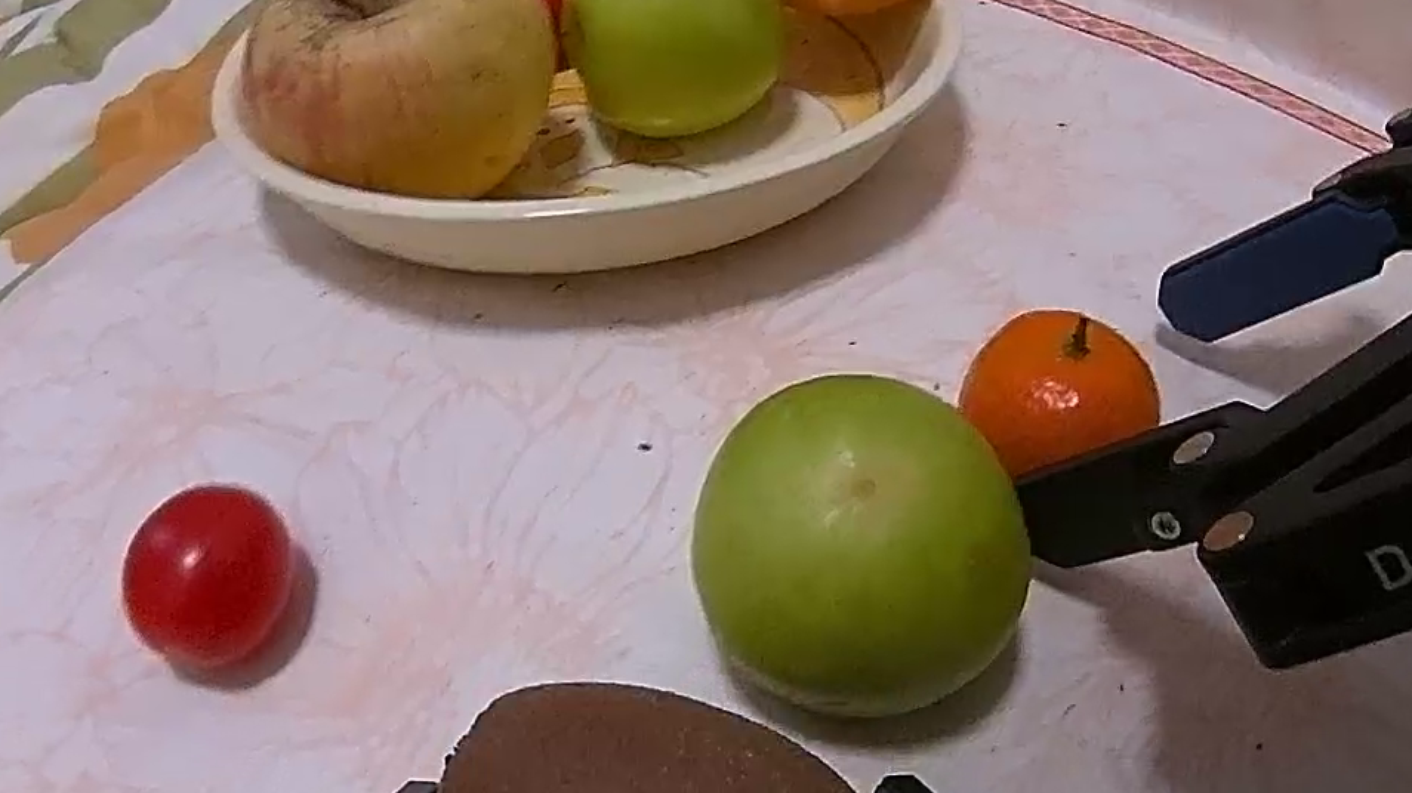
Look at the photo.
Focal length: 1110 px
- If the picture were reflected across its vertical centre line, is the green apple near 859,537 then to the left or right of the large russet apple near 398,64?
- Left
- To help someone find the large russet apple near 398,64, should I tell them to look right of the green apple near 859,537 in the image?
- No
